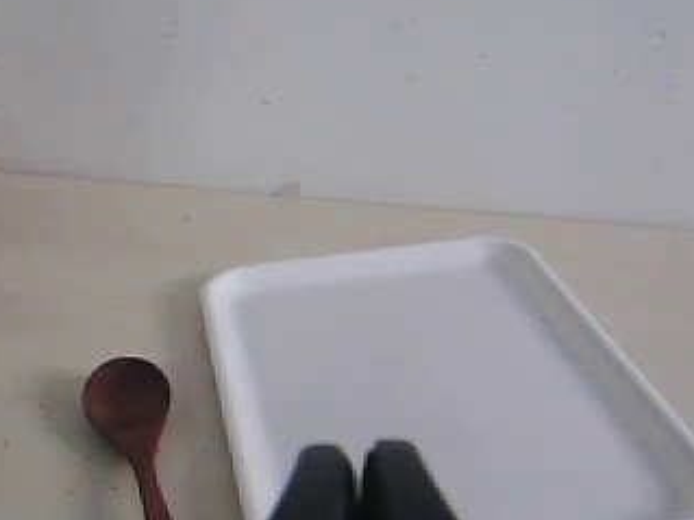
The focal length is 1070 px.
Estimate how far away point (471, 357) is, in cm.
55.3
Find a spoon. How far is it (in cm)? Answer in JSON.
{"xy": [125, 397], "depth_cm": 50.1}
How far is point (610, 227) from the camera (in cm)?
69.7
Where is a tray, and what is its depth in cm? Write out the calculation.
Pixel: (453, 349)
Edges: (229, 436), (648, 385)
Span in pixels = sqrt((648 - 229)^2 + (436 - 385)^2) = 422 px
Real span ≈ 20.1 cm
Depth = focal length * real span / span in pixels = 1070 * 20.1 / 422 = 51.0 cm
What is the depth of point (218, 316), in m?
0.580
